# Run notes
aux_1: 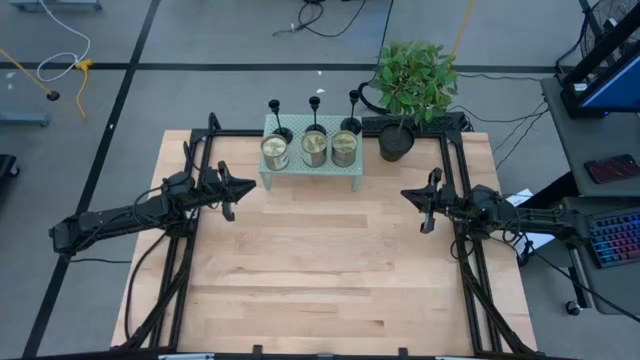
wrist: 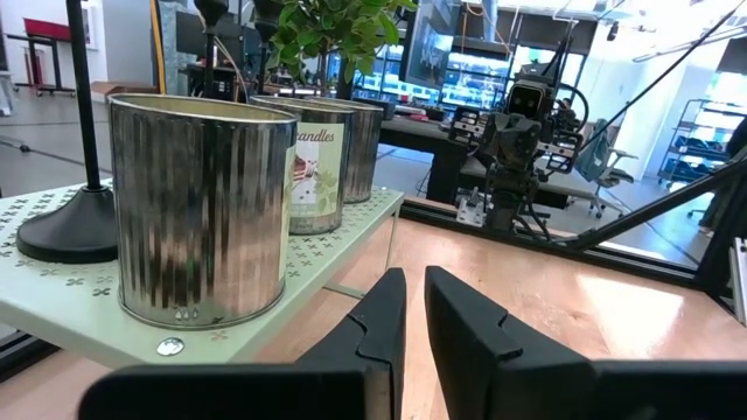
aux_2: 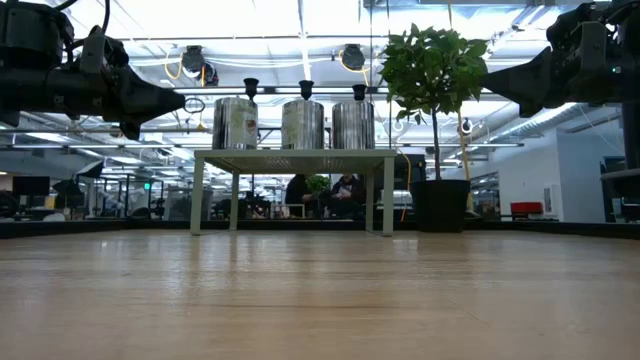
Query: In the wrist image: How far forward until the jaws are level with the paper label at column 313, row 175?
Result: Approx. 154 millimetres.
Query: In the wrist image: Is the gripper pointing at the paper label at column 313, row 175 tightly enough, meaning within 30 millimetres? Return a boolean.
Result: False
